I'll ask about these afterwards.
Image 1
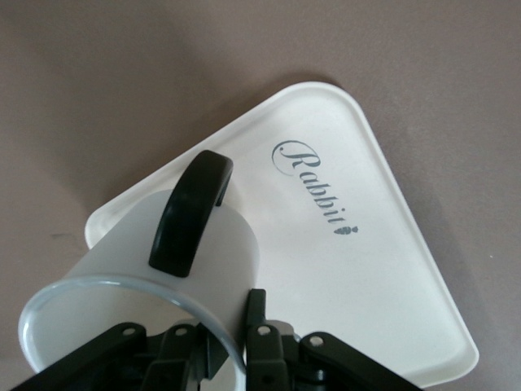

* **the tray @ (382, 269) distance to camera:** 24.8 cm
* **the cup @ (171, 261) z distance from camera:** 11.6 cm
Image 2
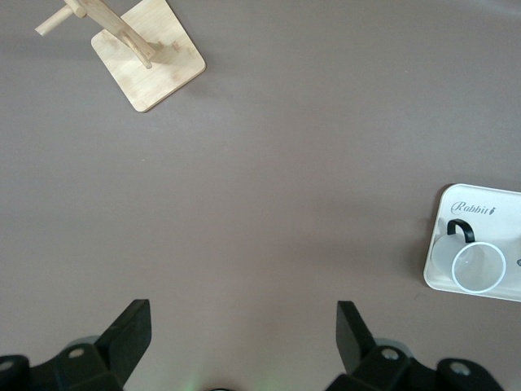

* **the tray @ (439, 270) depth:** 61.9 cm
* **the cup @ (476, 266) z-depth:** 60.3 cm
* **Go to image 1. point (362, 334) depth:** 28.6 cm
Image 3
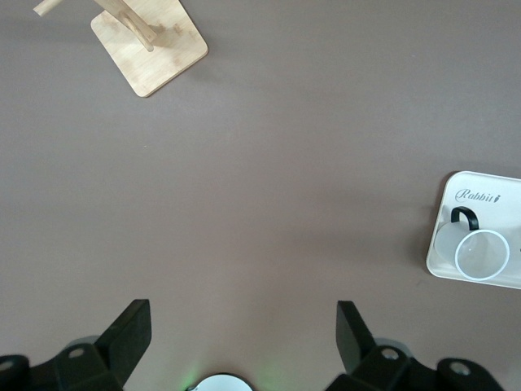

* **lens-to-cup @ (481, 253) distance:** 60.0 cm
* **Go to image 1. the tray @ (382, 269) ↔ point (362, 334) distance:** 7.8 cm
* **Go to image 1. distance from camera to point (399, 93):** 18.7 cm
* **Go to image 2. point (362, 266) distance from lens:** 65.1 cm
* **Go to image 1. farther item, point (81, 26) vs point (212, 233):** point (81, 26)
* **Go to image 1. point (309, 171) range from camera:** 21.1 cm
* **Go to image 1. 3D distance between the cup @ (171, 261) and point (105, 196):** 14.7 cm
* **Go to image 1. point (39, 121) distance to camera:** 20.9 cm
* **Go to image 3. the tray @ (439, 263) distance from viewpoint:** 64.3 cm
